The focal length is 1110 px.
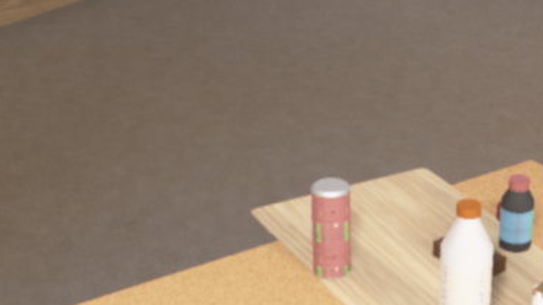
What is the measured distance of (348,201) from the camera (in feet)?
4.840

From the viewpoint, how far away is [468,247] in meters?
1.295

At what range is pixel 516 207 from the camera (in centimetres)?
153.2

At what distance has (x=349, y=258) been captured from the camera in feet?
4.967

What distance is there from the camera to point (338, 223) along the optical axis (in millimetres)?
1476

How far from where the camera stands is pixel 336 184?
148.3cm
